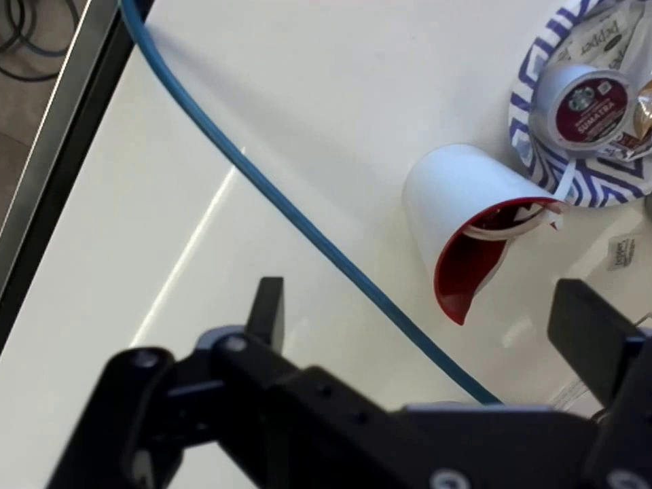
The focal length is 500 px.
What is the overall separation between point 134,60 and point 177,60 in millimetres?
26

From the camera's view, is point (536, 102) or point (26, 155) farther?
point (26, 155)

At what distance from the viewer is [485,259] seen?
326 mm

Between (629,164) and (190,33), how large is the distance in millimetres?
301

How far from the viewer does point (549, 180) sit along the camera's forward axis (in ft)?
1.098

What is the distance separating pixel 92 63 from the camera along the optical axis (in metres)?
0.310

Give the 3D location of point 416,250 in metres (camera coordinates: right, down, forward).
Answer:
(0.071, 0.005, 0.393)

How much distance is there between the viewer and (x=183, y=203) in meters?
0.352

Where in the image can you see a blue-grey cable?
(305, 227)

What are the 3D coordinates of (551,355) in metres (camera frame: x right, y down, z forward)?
(0.211, 0.104, 0.468)

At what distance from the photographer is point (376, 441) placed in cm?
7.8

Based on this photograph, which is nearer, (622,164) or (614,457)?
(614,457)

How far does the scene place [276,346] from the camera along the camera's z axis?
13.7 cm

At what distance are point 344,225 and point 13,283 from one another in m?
0.251

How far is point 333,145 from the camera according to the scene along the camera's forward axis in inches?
13.52

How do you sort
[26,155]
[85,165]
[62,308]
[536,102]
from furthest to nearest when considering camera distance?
[26,155] > [62,308] > [85,165] > [536,102]

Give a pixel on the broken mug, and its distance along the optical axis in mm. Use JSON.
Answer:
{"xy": [453, 183], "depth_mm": 292}

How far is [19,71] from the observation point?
1084 millimetres

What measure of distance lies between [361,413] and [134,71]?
0.288 metres
